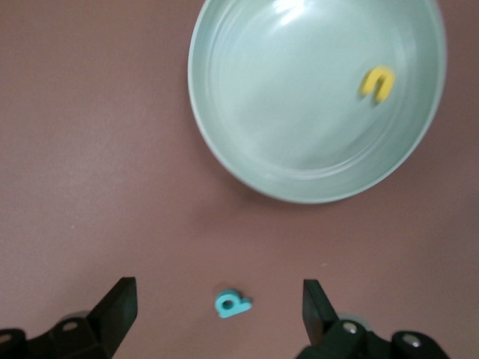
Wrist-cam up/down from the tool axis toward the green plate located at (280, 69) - Up.
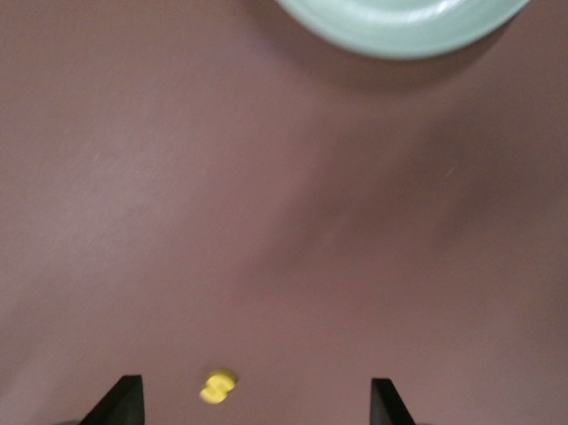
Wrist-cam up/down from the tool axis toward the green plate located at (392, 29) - Up.
